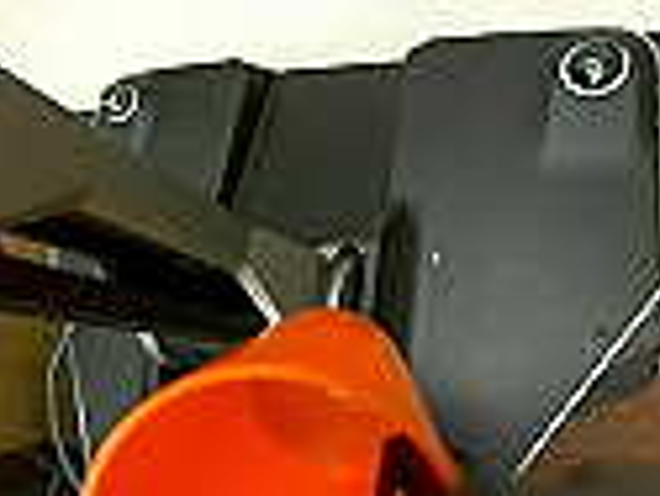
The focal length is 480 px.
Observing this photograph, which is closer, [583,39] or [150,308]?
[150,308]

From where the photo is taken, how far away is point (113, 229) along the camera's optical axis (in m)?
0.208

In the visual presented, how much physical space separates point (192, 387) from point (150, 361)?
0.404 meters

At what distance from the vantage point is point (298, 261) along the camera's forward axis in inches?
13.07

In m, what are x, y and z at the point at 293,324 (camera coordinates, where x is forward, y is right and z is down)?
(0.172, -0.013, 0.028)

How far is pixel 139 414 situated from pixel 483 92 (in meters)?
0.429

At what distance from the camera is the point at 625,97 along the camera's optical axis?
404mm

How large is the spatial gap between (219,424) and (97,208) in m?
0.096

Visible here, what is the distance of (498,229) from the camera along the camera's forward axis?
1.349 ft

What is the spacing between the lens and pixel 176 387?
12.1 cm

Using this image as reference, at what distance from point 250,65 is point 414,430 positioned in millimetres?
556

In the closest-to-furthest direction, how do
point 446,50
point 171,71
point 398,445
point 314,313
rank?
point 398,445 → point 314,313 → point 446,50 → point 171,71

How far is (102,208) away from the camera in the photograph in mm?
189

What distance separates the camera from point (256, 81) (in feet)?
1.920

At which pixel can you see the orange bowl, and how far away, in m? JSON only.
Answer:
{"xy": [277, 419], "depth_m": 0.172}

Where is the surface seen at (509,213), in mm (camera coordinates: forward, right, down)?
(412, 157, -30)

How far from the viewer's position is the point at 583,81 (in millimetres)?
415

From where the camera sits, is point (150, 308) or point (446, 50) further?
point (446, 50)
